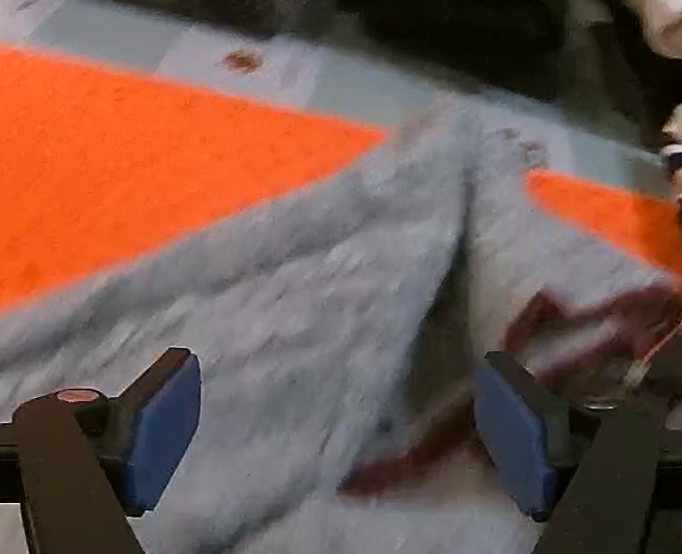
1. Camera distance of the surface at (565,2) in inches? Return JSON.
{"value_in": 20.7}
2. From this vantage point, how far off is the surface at (367,402) in inches? Return JSON.
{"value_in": 11.7}
3. Depth to the fluffy grey knitted sweater seen at (102,338), please. Give it in inches. Return JSON.
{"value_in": 10.7}
